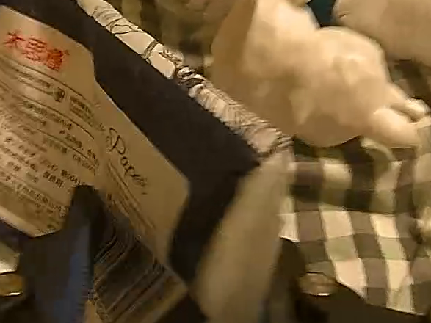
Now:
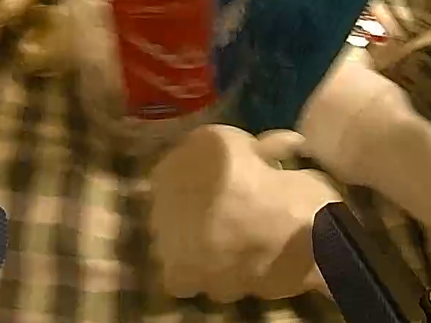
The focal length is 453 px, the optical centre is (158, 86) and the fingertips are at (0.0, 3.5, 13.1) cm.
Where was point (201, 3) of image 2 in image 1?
out of view
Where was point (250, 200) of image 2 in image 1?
[276, 32]
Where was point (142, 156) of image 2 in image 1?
[206, 37]
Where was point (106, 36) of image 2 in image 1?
out of view
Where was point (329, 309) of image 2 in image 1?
[379, 162]
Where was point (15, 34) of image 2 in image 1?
out of view
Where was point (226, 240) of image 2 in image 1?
[258, 68]
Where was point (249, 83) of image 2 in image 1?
out of view
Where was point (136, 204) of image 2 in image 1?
[202, 72]
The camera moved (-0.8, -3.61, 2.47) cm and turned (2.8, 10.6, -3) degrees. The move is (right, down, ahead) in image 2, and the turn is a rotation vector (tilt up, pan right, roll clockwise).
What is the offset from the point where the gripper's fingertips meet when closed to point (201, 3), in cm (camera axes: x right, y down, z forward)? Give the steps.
Match in image 1: out of view, so can't triangulate
Depth ≈ 11.8 cm
Right of the camera = (x − centre x) × depth / focal length = (201 − 158) × 11.8 / 453 = 1.1 cm
Down from the camera = (y − centre y) × depth / focal length = (3 − 86) × 11.8 / 453 = -2.2 cm
From the fingertips = (right, down, depth) − fingertips = (1.1, -2.2, 11.8) − (0.0, 3.5, 13.1) = (1.1, -5.7, -1.3) cm
Would closing now pinch that exact spot? no
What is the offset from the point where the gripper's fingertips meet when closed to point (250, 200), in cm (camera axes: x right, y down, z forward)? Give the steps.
Match in image 1: (276, 32)
Lens distortion: small
With the camera's turn undone = (276, 32) rotated by (-2.8, -10.6, 3) degrees = (191, 60)
Disparity in y = 60 − 200 = -140 px
Pixels from centre = 60 − 86 = -26 px
Depth = (focal length × move down − pixels from centre × move ahead) / disparity = (453 × (-3.61) − (-26) × 2.47) / (-140) = (-1635.33 − (-64.22)) / (-140) = -1571.11 / (-140) = 11.2 cm
Right of the camera = (x − centre x) × depth / focal length = (250 − 158) × 11.2 / 453 = 2.3 cm
Down from the camera = (y − centre y) × depth / focal length = (200 − 86) × 11.2 / 453 = 2.8 cm
From the fingertips = (right, down, depth) − fingertips = (2.3, 2.8, 11.2) − (0.0, 3.5, 13.1) = (2.3, -0.7, -1.9) cm
Would closing now pinch that exact spot? maybe
